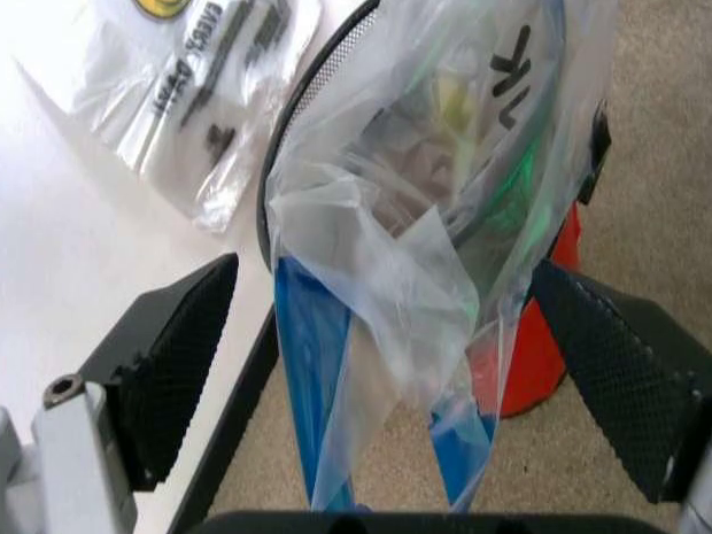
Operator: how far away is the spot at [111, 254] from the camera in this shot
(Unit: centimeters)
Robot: 43.9 centimeters
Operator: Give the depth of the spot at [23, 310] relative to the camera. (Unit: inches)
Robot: 15.5 inches
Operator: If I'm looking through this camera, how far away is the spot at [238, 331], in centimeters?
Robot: 56.7 centimeters
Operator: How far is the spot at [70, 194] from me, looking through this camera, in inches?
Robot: 15.8 inches
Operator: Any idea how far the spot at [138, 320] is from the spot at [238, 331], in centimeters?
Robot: 50.2 centimeters
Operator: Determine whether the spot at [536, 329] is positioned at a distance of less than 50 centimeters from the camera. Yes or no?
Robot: yes
